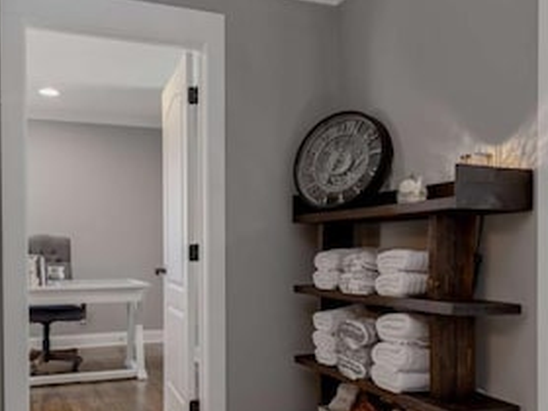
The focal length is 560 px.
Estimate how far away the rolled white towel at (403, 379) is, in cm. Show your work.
Edge pixels: (370, 377), (429, 384)
Real span ~ 21.3 cm
Apparent span = sqrt((429 - 370)**2 + (384 - 377)**2) = 59 px
Distance = focal length * real span / apparent span = 560 * 21.3 / 59 = 202.2 cm
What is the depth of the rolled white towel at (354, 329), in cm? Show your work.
Edge pixels: (335, 332), (376, 332)
Real span ~ 17.2 cm
Apparent span = 376 - 335 = 41 px
Distance = focal length * real span / apparent span = 560 * 17.2 / 41 = 234.9 cm
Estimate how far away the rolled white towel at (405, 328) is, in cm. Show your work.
Edge pixels: (375, 326), (429, 329)
Real span ~ 19.7 cm
Apparent span = sqrt((429 - 375)**2 + (329 - 326)**2) = 54 px
Distance = focal length * real span / apparent span = 560 * 19.7 / 54 = 204.3 cm
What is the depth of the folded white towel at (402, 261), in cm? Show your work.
Edge pixels: (375, 260), (428, 260)
Real span ~ 19.4 cm
Apparent span = 428 - 375 = 53 px
Distance = focal length * real span / apparent span = 560 * 19.4 / 53 = 205.0 cm
